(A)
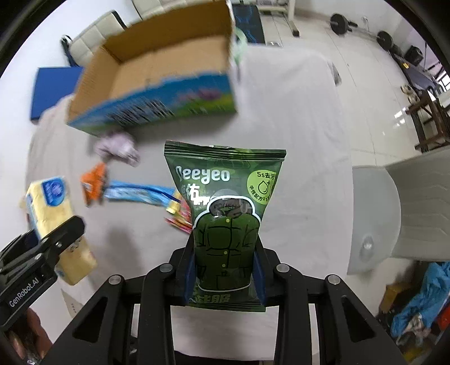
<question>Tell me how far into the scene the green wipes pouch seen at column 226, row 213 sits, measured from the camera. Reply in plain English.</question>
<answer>The green wipes pouch seen at column 226, row 213 is at a depth of 84 millimeters.</answer>
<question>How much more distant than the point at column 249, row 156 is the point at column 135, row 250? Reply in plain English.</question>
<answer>Subtracting the depth of the point at column 249, row 156 from that of the point at column 135, row 250 gives 166 millimeters.</answer>
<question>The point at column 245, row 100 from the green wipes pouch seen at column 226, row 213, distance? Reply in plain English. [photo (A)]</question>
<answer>The distance of the point at column 245, row 100 from the green wipes pouch seen at column 226, row 213 is about 238 millimeters.</answer>
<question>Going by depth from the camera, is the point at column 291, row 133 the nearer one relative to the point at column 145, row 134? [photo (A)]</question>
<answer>yes</answer>
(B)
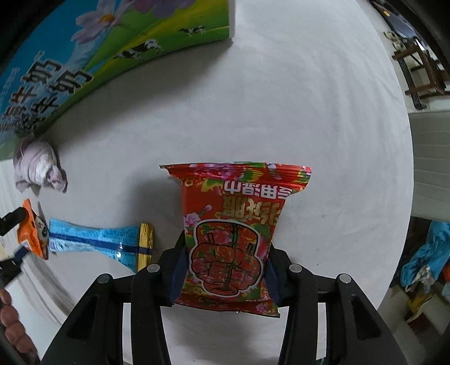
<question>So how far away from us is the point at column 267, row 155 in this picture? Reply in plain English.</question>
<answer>Measured from the camera, the point at column 267, row 155 is 109 millimeters away.</answer>
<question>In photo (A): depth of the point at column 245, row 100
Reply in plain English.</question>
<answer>Measured from the camera, the point at column 245, row 100 is 257 millimeters away.</answer>
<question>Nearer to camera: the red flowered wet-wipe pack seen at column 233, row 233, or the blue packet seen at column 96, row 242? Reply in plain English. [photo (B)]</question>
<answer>Of the red flowered wet-wipe pack seen at column 233, row 233 and the blue packet seen at column 96, row 242, the one in front from the camera's view is the red flowered wet-wipe pack.</answer>
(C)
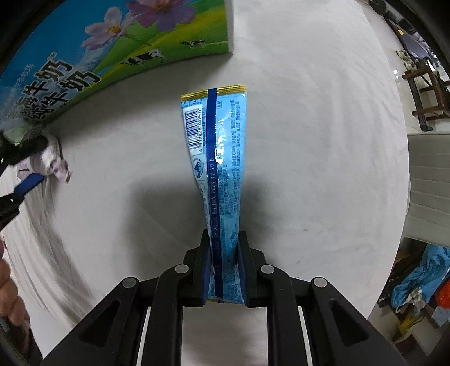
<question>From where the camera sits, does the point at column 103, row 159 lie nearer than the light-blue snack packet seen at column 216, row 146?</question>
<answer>no</answer>
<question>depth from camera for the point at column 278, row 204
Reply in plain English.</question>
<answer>In camera coordinates, the point at column 278, row 204 has a depth of 120 millimeters.</answer>
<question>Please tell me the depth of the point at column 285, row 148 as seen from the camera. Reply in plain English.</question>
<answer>In this image, the depth of the point at column 285, row 148 is roughly 115 millimeters.</answer>
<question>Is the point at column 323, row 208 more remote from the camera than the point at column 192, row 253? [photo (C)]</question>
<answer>yes</answer>
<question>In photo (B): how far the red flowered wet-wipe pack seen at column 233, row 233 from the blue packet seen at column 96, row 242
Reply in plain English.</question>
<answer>The distance separating the red flowered wet-wipe pack seen at column 233, row 233 and the blue packet seen at column 96, row 242 is roughly 133 millimeters.</answer>
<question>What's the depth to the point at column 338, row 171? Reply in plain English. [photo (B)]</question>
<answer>The point at column 338, row 171 lies at roughly 109 millimeters from the camera.</answer>
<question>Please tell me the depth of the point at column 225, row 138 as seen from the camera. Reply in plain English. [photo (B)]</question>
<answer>The depth of the point at column 225, row 138 is 108 millimeters.</answer>
